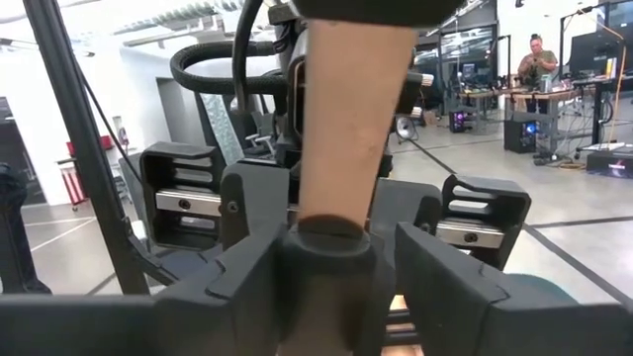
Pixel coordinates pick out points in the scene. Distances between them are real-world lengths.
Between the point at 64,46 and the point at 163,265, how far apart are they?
0.389 meters

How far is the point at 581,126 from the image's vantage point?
4404mm

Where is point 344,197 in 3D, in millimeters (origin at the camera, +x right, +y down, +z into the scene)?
(8, 4, 80)

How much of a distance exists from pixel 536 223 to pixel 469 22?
14.145 ft

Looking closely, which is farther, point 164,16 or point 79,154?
point 164,16

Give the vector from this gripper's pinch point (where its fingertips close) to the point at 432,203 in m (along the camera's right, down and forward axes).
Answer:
(0.040, -0.009, 0.027)

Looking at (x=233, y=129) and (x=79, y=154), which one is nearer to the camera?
(x=79, y=154)

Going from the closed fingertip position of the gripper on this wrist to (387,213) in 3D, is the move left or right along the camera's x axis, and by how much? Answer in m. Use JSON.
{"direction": "right", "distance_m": 0.020}

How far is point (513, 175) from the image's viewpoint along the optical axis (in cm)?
384.4

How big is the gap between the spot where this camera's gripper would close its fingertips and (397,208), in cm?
3.4

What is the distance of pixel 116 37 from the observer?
5026mm

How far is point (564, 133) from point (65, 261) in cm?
631.6

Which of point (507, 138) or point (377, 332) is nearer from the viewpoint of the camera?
point (377, 332)

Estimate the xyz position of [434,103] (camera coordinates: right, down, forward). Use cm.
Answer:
(243.6, -154.0, 642.3)

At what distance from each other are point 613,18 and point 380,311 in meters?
5.720

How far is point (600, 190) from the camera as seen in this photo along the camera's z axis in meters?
3.086

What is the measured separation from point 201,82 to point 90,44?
6112 mm

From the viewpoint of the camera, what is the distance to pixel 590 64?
12.361ft

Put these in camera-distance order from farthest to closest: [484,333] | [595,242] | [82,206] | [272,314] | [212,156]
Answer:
[82,206] > [595,242] > [212,156] > [272,314] > [484,333]

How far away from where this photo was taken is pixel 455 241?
0.155m

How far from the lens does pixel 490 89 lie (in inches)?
213.46

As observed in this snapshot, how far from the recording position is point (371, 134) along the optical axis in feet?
0.220

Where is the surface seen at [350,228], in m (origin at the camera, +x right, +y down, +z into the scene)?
(0.010, 0.013, 0.085)

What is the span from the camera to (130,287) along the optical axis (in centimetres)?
58.4

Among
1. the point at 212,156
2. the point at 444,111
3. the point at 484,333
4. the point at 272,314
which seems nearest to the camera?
the point at 484,333

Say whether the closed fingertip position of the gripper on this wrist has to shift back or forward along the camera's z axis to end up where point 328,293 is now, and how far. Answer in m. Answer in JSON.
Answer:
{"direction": "back", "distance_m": 0.022}

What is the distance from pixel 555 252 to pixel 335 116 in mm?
2824
